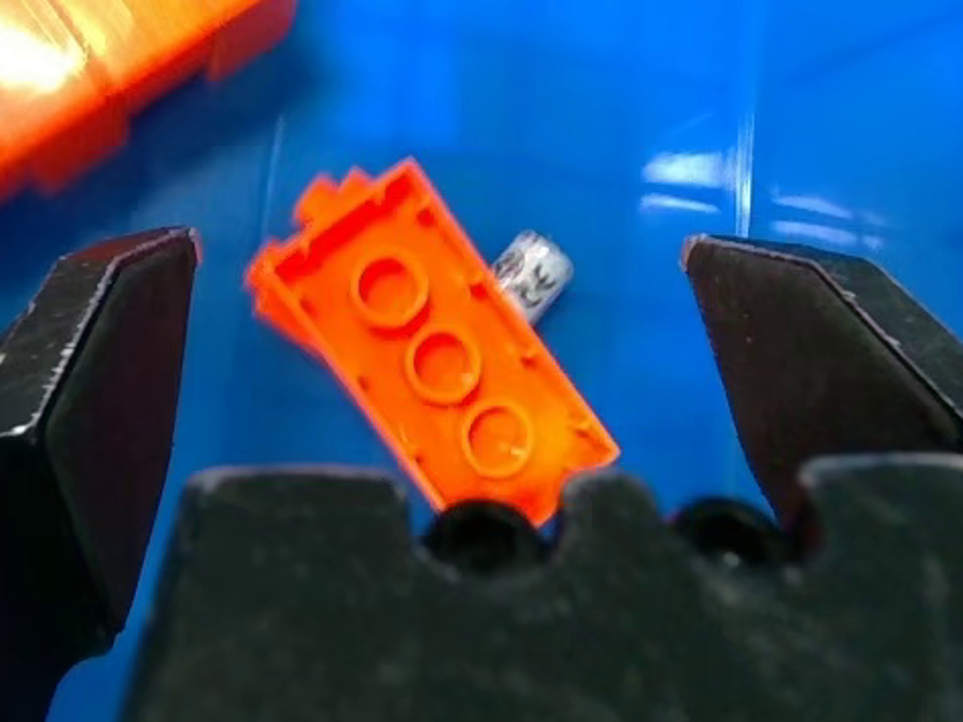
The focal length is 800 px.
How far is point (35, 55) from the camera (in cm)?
11.5
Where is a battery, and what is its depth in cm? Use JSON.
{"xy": [534, 272], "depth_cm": 14.5}
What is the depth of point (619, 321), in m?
0.156
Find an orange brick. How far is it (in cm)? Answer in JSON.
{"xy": [434, 368], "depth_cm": 12.5}
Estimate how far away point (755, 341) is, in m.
0.088
